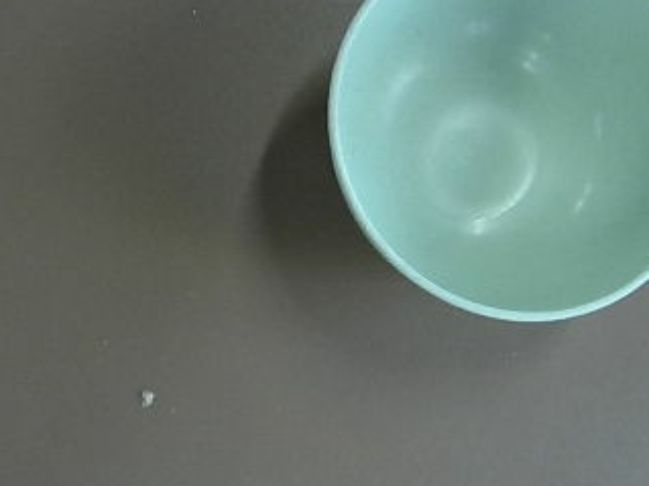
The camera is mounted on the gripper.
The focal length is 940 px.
In camera coordinates, the point at x=428, y=344 has a depth of 362 millimetres.
The point at x=257, y=415 is at a depth of 348 millimetres.
In this image, the depth of the point at x=47, y=55 is roughly 347 millimetres.
As the crow flies, the point at x=495, y=236 to the point at x=47, y=55 is 180 millimetres.
Measured from the camera, the point at x=31, y=184 is 341 millimetres away.
Looking through the camera, the point at x=82, y=434 is about 337 millimetres away.
The distance from the camera to the point at x=363, y=167 comes out to 328 millimetres.
